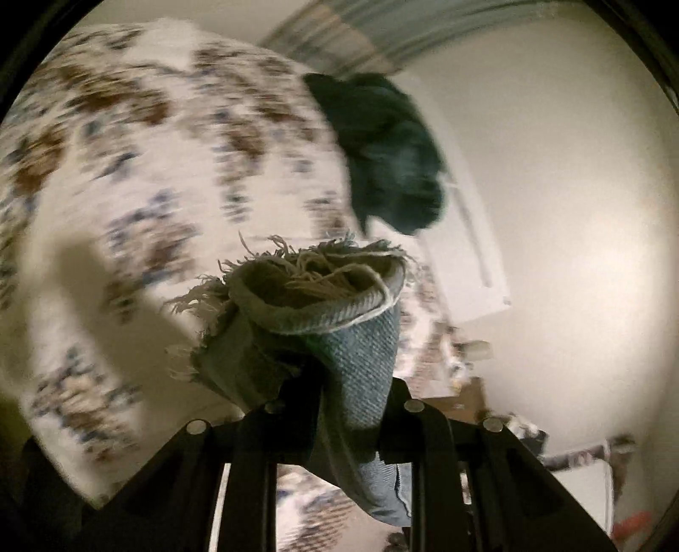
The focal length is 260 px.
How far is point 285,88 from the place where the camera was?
871 mm

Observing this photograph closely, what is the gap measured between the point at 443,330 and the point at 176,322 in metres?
1.681

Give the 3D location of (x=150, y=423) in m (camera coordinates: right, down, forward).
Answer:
(-0.383, 0.271, 0.362)

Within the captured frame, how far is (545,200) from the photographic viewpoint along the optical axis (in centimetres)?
134.9

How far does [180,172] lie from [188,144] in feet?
0.321

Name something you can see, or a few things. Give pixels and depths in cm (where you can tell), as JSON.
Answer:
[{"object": "pants", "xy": [339, 305]}, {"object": "pale wall", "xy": [551, 212], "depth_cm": 135.3}, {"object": "white bedspread", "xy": [140, 204], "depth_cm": 42.3}]

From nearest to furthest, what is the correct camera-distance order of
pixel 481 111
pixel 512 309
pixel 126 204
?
pixel 126 204
pixel 481 111
pixel 512 309

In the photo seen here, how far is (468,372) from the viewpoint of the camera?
2.172 m

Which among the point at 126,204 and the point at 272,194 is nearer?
the point at 126,204

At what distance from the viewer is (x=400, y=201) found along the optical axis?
1388 mm

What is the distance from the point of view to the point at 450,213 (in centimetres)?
179.9

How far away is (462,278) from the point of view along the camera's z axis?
1.928m

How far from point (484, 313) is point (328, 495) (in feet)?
6.034

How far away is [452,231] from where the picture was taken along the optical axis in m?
1.840

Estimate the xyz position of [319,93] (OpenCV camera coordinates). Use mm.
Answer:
(-112, -998, 1055)

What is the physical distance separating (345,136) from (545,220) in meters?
1.501

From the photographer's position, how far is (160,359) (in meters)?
0.417

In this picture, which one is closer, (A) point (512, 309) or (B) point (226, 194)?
(B) point (226, 194)
